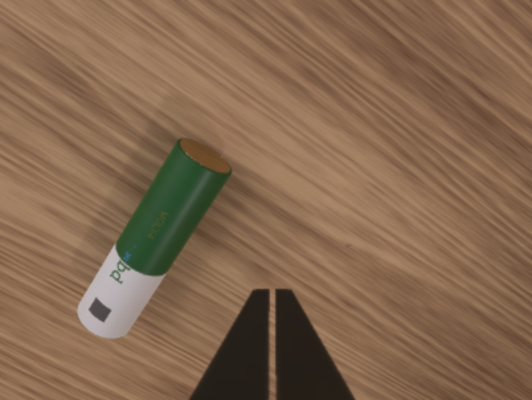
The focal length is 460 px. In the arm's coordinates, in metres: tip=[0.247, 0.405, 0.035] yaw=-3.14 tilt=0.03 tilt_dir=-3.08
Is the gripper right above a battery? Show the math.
Battery: pixel (154, 237)
Where the gripper would land: (265, 174)
Error right in the image ≈ -0.033 m
Error up in the image ≈ -0.012 m
Image right, in the arm's axes = (cos(yaw), sin(yaw)) = (cos(-3.14), sin(-3.14)) = (-1.000, -0.002)
Image up, in the arm's axes = (-sin(yaw), cos(yaw)) = (0.002, -1.000)
Move = error right × image right + error up × image up = -0.033 × (-1.000, -0.002) + (-0.012) × (0.002, -1.000) = (0.033, 0.012) m
Goal = tip + move = (0.247, 0.405) + (0.033, 0.012) = (0.280, 0.417) m
Distance to move = √(0.033² + 0.012²) = 0.035 m
Lined up (within 0.02 m)? 0.035 ≥ 0.02, so no
